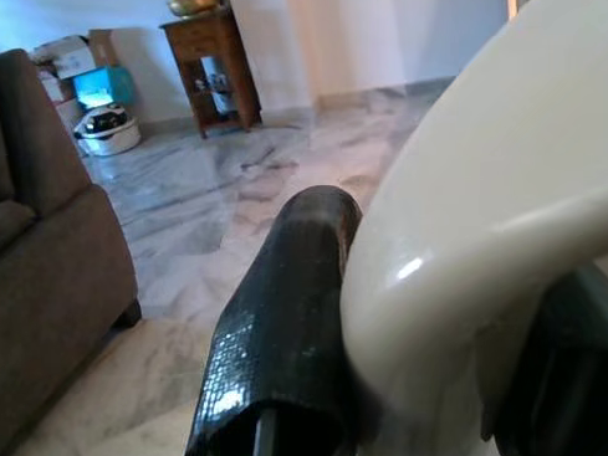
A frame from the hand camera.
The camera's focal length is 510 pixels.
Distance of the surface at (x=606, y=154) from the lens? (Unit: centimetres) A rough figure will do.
5 centimeters
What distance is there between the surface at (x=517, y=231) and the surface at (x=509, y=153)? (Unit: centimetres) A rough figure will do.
1 centimeter
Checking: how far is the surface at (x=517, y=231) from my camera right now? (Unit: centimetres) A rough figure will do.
6 centimeters
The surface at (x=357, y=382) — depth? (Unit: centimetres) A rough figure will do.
6 centimeters
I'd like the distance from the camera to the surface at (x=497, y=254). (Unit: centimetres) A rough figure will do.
6 centimeters
